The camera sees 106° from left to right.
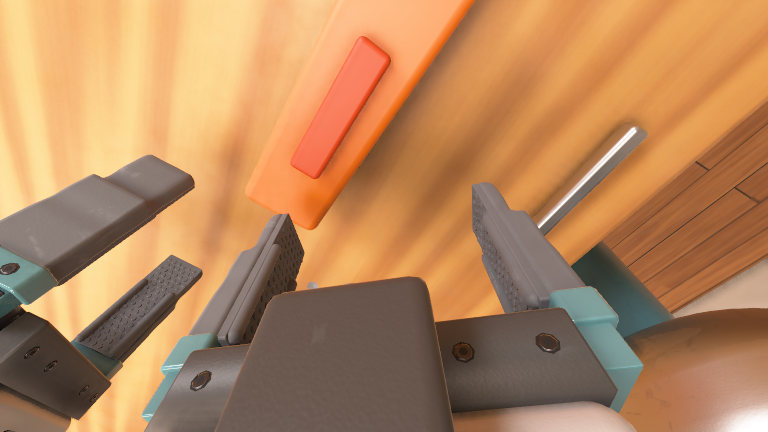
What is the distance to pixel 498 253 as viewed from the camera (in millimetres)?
116

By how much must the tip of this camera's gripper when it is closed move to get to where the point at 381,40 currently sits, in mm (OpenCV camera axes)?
(0, -84, -22)

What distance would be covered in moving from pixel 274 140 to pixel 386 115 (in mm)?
65

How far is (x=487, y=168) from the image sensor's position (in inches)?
8.72

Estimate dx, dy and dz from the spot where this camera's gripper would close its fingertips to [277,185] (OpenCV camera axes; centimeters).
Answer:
(-6.5, -2.1, 2.2)

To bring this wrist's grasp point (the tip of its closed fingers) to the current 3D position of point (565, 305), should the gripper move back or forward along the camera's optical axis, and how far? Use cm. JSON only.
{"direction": "back", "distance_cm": 8.0}

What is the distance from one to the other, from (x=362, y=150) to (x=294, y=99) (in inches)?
1.72

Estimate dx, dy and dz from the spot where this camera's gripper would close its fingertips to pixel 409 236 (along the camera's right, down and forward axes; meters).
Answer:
(0.023, 0.016, 0.101)

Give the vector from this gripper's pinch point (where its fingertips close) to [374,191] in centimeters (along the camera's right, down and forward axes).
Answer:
(-0.7, -2.2, 7.8)

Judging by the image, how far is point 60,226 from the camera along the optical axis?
0.397 ft

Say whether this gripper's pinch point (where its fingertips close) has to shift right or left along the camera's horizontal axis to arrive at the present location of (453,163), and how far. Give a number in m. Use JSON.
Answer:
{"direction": "right", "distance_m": 0.053}

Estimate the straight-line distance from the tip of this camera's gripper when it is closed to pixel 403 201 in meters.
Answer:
0.085

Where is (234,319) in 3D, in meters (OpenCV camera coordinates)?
(-0.050, 0.034, 0.097)

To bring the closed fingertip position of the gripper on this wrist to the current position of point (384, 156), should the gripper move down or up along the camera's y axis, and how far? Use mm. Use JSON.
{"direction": "up", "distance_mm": 47}

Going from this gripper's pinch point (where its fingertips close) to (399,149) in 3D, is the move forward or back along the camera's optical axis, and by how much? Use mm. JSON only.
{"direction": "forward", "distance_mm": 58}

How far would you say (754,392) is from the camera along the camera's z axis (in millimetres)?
157

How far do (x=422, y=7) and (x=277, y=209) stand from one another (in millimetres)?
137

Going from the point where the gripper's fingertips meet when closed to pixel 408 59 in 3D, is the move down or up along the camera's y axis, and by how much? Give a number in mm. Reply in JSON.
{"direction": "up", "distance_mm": 77}

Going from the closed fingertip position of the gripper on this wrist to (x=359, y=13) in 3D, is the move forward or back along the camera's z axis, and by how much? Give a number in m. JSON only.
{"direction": "back", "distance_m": 0.028}

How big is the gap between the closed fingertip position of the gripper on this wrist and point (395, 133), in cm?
8.1
